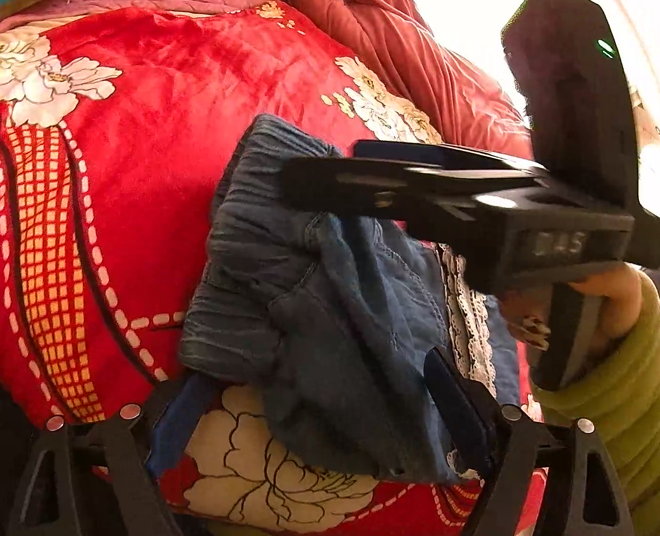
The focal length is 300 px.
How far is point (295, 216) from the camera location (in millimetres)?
93

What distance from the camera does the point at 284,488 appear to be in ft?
0.323

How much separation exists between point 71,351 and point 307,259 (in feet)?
0.294

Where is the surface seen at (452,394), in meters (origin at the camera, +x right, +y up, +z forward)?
(0.041, -0.041, 0.085)

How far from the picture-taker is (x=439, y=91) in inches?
21.61

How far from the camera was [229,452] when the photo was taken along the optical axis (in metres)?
0.092

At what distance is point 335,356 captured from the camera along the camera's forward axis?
0.091 m

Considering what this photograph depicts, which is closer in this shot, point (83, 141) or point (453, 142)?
point (83, 141)

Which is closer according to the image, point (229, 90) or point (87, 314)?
point (87, 314)

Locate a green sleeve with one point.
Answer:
[608, 402]

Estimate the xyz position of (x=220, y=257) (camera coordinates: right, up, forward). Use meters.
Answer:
(-0.035, 0.003, 0.090)

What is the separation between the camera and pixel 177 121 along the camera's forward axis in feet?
0.466

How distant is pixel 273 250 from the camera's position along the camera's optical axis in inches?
3.60

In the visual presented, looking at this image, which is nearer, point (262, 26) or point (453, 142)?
point (262, 26)

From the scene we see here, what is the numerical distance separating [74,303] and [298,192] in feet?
0.290

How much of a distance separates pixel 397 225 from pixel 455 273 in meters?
0.067

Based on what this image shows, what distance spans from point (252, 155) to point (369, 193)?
0.159 ft

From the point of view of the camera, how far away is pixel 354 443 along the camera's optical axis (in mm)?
96
